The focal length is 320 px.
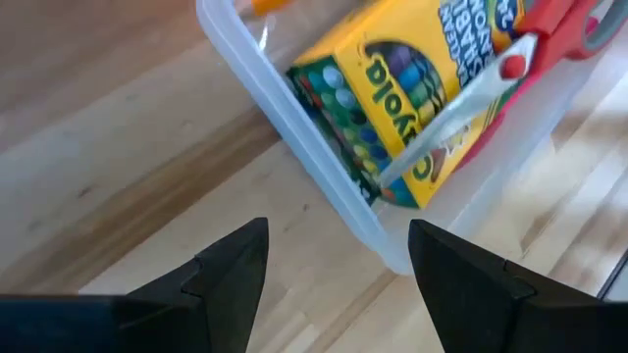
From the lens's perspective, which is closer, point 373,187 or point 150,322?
point 150,322

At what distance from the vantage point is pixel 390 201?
0.151 meters

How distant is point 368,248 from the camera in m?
0.158

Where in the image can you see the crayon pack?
(412, 88)

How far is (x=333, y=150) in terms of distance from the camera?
0.136 meters

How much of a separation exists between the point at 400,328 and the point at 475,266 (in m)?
0.128

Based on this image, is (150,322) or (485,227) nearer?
(150,322)

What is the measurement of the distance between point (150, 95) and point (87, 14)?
0.089ft

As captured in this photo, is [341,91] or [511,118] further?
[511,118]

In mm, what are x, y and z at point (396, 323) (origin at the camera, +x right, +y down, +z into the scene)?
(46, 81, 179)

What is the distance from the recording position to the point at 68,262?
0.100 meters

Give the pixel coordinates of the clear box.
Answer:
(324, 186)

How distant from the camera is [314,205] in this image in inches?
5.52

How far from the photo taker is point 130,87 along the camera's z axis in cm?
10.1

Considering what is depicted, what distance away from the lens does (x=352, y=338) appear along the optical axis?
0.538 feet

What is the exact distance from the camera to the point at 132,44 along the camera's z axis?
0.325ft

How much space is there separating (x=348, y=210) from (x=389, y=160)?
0.028 metres

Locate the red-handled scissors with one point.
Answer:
[519, 54]

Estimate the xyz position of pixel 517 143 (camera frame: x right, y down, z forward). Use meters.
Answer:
(0.134, -0.024, 0.209)

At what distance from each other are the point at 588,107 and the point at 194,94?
0.294 m
